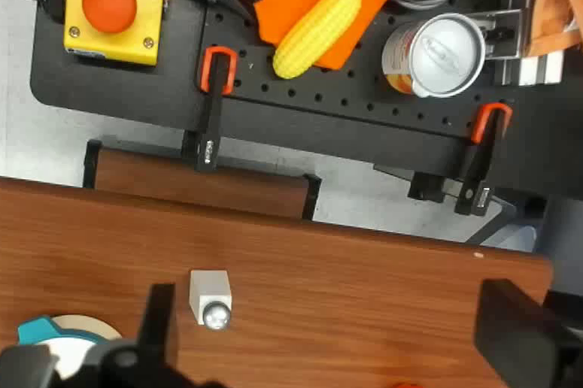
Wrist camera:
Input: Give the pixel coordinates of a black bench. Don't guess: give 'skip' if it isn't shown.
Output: 335,117
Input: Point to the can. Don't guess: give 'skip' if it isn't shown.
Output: 438,53
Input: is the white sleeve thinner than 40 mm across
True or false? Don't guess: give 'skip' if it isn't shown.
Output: skip
